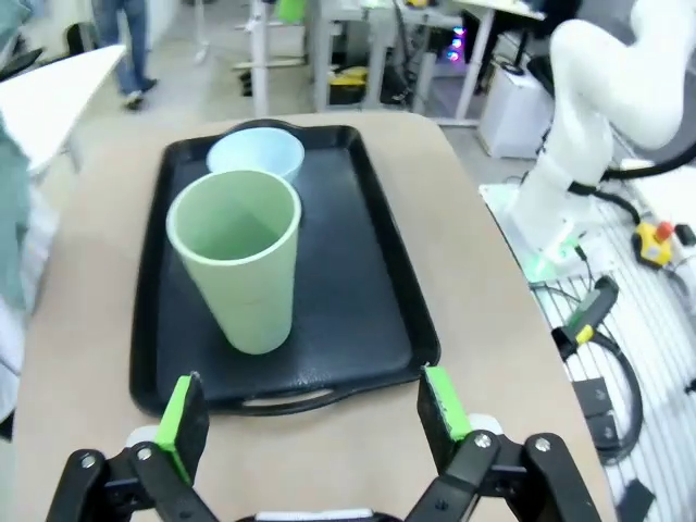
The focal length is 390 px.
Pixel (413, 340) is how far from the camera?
38.1 centimetres, roughly.
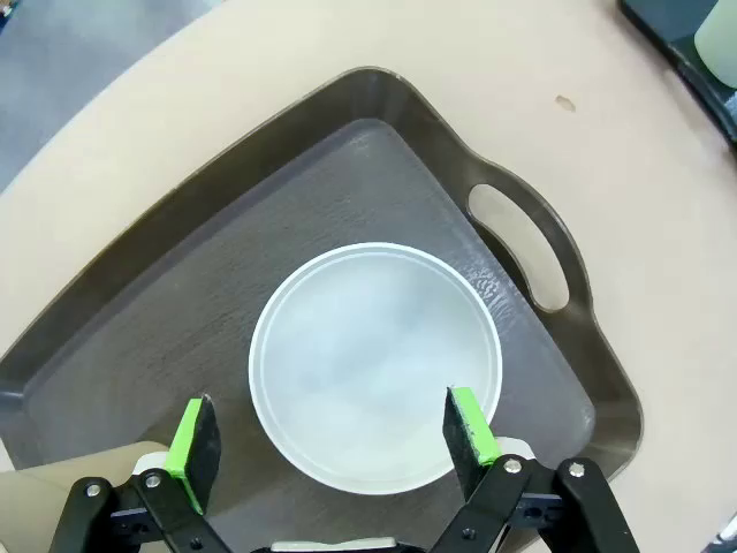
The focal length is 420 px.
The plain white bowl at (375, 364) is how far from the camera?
22.5 centimetres, roughly.
